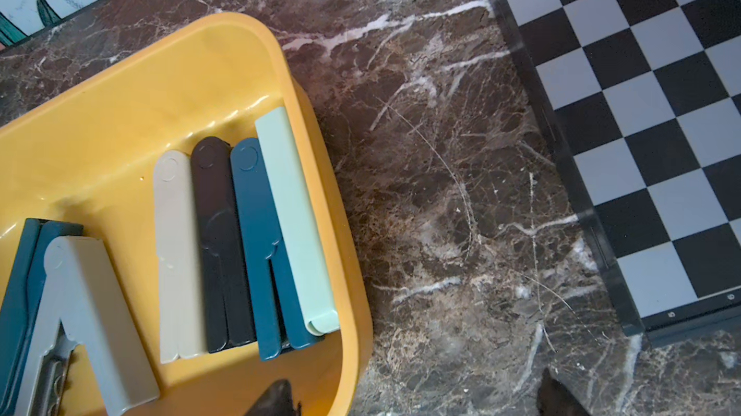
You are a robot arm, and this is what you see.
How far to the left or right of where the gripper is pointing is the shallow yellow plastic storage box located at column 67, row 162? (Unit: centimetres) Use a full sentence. The lateral offset of the shallow yellow plastic storage box located at column 67, row 162 from the gripper fingertips is 28.1 centimetres to the left.
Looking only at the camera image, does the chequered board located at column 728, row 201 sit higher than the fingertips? Yes.
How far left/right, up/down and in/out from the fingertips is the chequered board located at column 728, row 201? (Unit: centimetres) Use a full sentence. My fingers reach the chequered board located at column 728, row 201 once I move 15.7 centimetres to the right, 0.7 centimetres up and 9.5 centimetres forward.
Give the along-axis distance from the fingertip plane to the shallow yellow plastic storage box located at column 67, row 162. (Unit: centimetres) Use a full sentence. Projected onto the approach axis, the distance from the fingertips to the shallow yellow plastic storage box located at column 67, row 162 comes to 20.1 centimetres.
